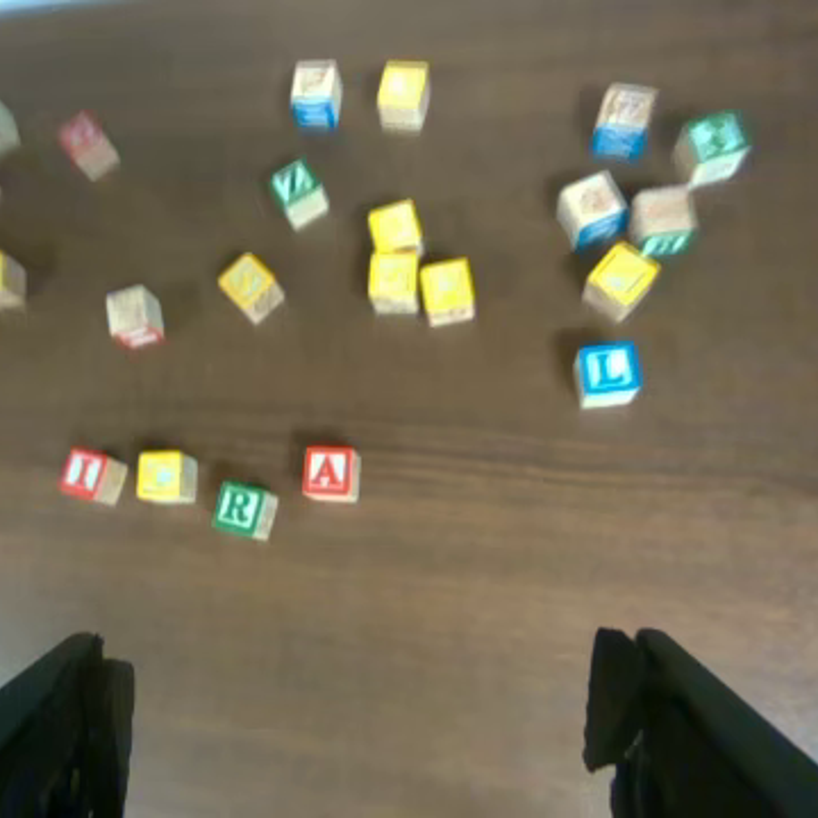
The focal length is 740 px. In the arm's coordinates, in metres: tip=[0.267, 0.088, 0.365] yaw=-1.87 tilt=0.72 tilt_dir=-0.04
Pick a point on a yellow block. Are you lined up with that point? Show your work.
Yellow block: at (394, 219)
Going straight down, the gripper lands at: (457, 620)
Offset right in the picture: about -0.030 m
Offset up in the picture: about 0.262 m
Picture right, in the arm's axes = (cos(yaw), sin(yaw)) = (cos(-1.87), sin(-1.87)) = (-0.295, -0.956)
Picture up, in the arm's axes = (-sin(yaw), cos(yaw)) = (0.956, -0.295)
Move = offset right * picture right + offset up * picture up = -0.030 * (-0.295, -0.956) + 0.262 * (0.956, -0.295) = (0.259, -0.049) m
Target = tip + move = (0.267, 0.088) + (0.259, -0.049) = (0.526, 0.039) m
Distance to move = sqrt(0.259^2 + (-0.049)^2) = 0.264 m
Lined up (within 0.02 m)? 0.264 >= 0.02, so no
